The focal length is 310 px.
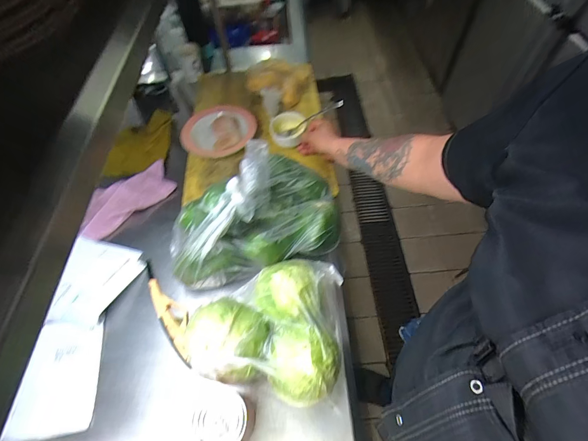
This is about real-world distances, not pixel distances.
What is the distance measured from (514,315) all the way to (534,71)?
5.350ft

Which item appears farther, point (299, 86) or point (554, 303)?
point (299, 86)

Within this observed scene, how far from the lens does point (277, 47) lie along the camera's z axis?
1357mm

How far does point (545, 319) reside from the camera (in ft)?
0.66

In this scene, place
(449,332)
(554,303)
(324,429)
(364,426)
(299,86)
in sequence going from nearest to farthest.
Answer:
(554,303) < (449,332) < (324,429) < (299,86) < (364,426)

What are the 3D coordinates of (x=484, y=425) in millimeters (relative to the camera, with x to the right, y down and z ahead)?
(151, 162, 242)

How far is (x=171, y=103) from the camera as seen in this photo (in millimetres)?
1051

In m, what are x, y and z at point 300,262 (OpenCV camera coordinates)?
(0.013, 0.081, 0.586)

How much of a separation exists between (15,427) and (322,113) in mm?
929

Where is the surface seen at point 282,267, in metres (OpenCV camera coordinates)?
(-0.022, 0.087, 0.567)

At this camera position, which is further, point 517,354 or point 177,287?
point 177,287

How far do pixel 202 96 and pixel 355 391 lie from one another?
1343 mm

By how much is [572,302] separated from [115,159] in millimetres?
976

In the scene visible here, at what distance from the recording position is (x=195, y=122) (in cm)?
89.9

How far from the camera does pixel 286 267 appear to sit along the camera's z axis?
565 millimetres

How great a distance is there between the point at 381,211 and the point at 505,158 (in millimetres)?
1627

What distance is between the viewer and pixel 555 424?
0.594ft

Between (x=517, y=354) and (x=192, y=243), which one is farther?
(x=192, y=243)

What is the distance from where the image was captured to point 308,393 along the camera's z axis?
465 mm

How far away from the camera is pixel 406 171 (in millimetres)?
565

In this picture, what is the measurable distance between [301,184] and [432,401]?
0.48 meters

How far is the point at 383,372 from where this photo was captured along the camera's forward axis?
1343mm

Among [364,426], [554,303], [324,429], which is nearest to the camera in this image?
[554,303]
